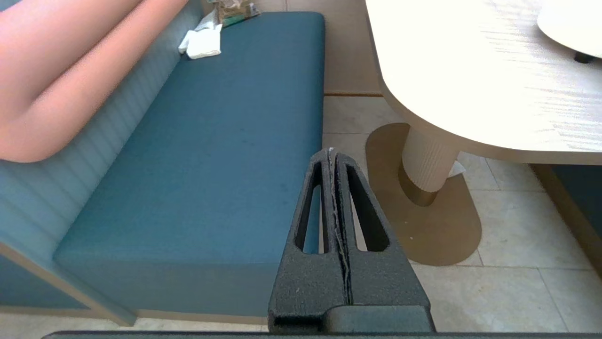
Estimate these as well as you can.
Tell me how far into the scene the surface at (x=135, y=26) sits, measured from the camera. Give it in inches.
Its depth is about 28in.

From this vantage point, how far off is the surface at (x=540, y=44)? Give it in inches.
Approximately 19in.

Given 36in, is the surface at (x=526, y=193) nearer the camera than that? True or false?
false

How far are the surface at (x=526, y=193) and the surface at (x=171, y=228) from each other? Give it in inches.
Best guess: 51in.

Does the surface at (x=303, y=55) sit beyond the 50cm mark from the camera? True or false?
true

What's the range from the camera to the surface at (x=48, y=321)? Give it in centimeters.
Maybe 88cm.

